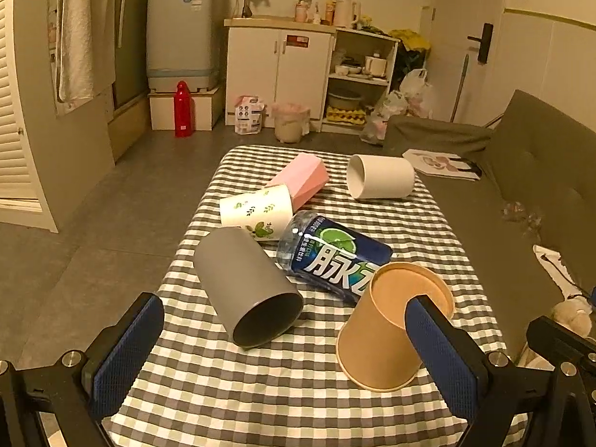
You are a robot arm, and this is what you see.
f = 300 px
(1) If you subtract the horizontal image position of the white cup seen at (372, 177) from that of the grey cup seen at (255, 300), measured from the left edge, is the result positive?
Solution: no
(2) Suppose the grey cup seen at (255, 300) gets carried past the white cup seen at (372, 177) to its far side. Would it go left or right across the image?
Solution: right
(3) If this scene were split into depth-ordered layers for compositing, would the layer for the bottle seen at (338, 259) sit below the layer for the white cup seen at (372, 177)?
Solution: no
